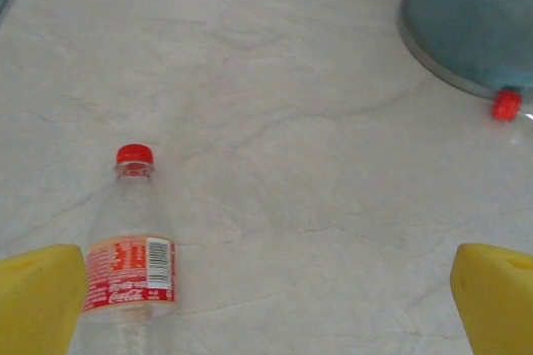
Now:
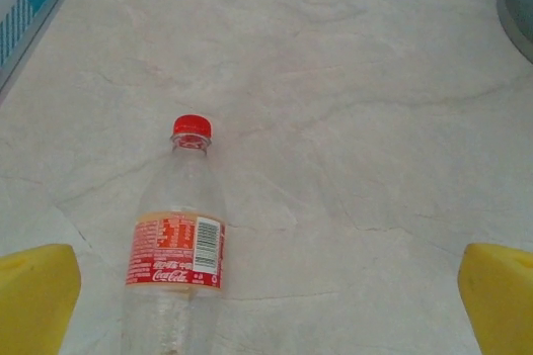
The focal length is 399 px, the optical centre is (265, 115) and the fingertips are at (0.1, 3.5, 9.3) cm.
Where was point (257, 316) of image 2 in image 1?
[212, 325]
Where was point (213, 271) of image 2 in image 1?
[167, 286]
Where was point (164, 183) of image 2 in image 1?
[111, 211]
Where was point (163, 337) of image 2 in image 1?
out of view
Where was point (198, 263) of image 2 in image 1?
[152, 280]
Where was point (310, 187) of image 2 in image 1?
[250, 200]
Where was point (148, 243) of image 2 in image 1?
[101, 268]
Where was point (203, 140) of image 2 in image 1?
[146, 166]
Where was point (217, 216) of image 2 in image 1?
[166, 236]
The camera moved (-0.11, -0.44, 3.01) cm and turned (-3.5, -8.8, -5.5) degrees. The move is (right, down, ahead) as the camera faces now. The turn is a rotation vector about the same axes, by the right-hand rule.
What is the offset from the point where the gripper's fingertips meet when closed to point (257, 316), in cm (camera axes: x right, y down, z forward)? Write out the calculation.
Same point in image 1: (212, 325)
Lens distortion: small
With the camera's turn undone = (212, 325) rotated by (3.5, 8.8, 5.5) degrees = (256, 290)
Disparity in y = 290 − 316 = -26 px
Pixels from centre = 290 − 115 = 175 px
Depth = (focal length × move down − pixels from centre × move ahead) ÷ disparity = (399 × (-0.44) − 175 × 3.01) ÷ (-26) = (-175.56 − 526.75) ÷ (-26) = -702.31 ÷ (-26) = 27.0 cm
Right of the camera = (x − centre x) × depth ÷ focal length = (257 − 265) × 27.0 ÷ 399 = -0.5 cm
Down from the camera = (y − centre y) × depth ÷ focal length = (316 − 115) × 27.0 ÷ 399 = 13.6 cm
Offset = (right, down, depth) − fingertips = (-0.5, 13.6, 27.0) − (0.1, 3.5, 9.3) = (-0.6, 10.1, 17.7) cm
Would closing now pinch that exact spot? no
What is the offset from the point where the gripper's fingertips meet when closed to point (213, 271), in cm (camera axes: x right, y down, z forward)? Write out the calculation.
Same point in image 1: (167, 286)
Lens distortion: small
With the camera's turn undone = (167, 286) rotated by (3.5, 8.8, 5.5) degrees = (218, 247)
Disparity in y = 247 − 271 = -24 px
Pixels from centre = 247 − 115 = 132 px
Depth = (focal length × move down − pixels from centre × move ahead) ÷ disparity = (399 × (-0.44) − 132 × 3.01) ÷ (-24) = (-175.56 − 397.32) ÷ (-24) = -572.88 ÷ (-24) = 23.9 cm
Right of the camera = (x − centre x) × depth ÷ focal length = (213 − 265) × 23.9 ÷ 399 = -3.1 cm
Down from the camera = (y − centre y) × depth ÷ focal length = (271 − 115) × 23.9 ÷ 399 = 9.3 cm
Offset = (right, down, depth) − fingertips = (-3.1, 9.3, 23.9) − (0.1, 3.5, 9.3) = (-3.2, 5.8, 14.6) cm
Would closing now pinch that exact spot? no
